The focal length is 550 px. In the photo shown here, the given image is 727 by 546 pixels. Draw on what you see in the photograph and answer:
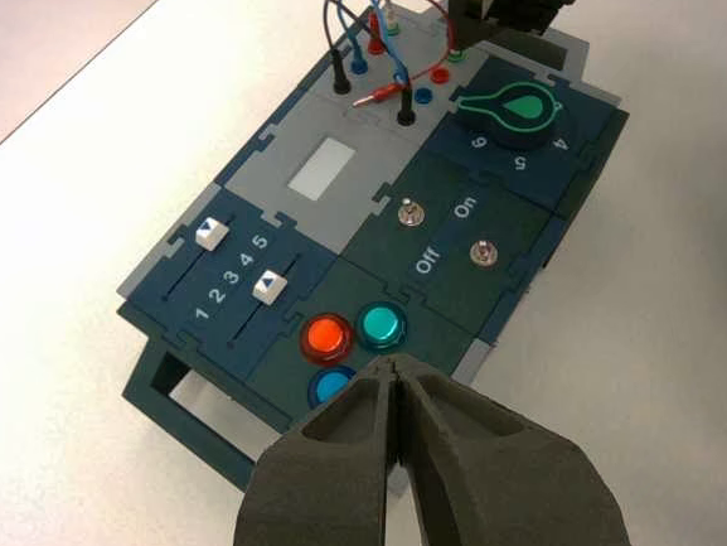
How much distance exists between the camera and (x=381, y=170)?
14.69 inches

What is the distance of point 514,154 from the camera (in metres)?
0.372

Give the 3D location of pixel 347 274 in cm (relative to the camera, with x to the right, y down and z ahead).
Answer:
(-1.0, 0.1, 34.3)

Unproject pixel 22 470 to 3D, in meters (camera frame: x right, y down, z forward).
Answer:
(-0.249, 0.145, 0.389)

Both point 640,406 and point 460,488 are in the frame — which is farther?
point 640,406

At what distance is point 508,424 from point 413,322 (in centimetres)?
23.4

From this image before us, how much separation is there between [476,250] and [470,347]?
0.206 ft

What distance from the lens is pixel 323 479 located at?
7.7 cm

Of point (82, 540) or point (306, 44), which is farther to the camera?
point (306, 44)

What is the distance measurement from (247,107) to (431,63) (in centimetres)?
19.2

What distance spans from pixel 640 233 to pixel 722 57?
210mm

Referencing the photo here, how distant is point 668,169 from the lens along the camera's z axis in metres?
0.459

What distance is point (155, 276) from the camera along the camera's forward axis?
0.351 metres

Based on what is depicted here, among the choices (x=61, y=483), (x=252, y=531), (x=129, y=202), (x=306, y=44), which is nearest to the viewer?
(x=252, y=531)

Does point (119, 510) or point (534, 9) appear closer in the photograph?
point (534, 9)

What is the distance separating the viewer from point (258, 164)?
1.255 feet

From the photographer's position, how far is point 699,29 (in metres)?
0.519

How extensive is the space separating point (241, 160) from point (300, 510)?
34.2 centimetres

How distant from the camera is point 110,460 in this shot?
1.273 ft

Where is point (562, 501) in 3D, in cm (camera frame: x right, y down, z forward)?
(2.6, 3.0, 7.1)

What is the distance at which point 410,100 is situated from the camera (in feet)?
1.265

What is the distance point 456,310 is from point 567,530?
26.1 centimetres

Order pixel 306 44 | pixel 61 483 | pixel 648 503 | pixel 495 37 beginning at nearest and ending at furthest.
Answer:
pixel 648 503 → pixel 61 483 → pixel 495 37 → pixel 306 44
